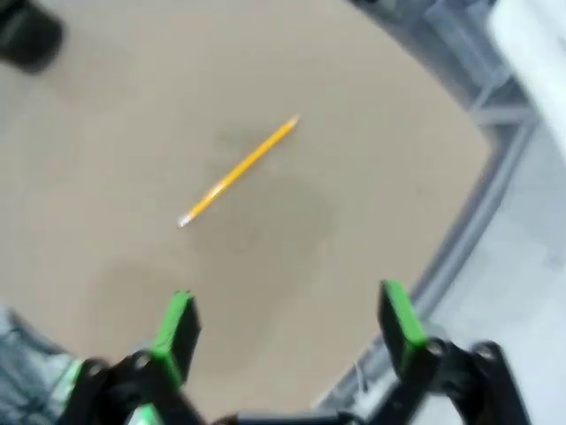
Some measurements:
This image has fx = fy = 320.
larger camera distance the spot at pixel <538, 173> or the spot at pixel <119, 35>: the spot at pixel <538, 173>
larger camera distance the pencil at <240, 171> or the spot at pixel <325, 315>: the spot at pixel <325, 315>
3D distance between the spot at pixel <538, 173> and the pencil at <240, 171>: 1.620 metres
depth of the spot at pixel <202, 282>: 0.357 metres
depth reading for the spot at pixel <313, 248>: 0.376 metres
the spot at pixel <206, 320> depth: 0.368 metres
